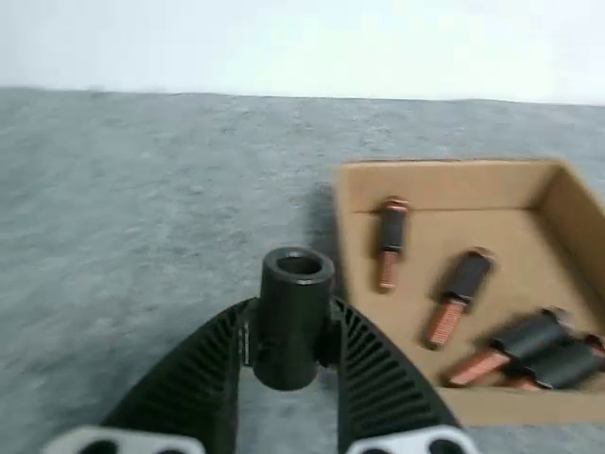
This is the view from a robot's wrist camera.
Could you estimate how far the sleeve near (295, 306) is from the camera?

~0.110 m

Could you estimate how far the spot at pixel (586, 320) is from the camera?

~0.234 m

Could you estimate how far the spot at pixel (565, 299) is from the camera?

~0.244 m

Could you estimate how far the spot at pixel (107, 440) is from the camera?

~0.069 m

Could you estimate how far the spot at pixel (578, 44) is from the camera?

~0.392 m

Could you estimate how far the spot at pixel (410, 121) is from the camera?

~0.395 m

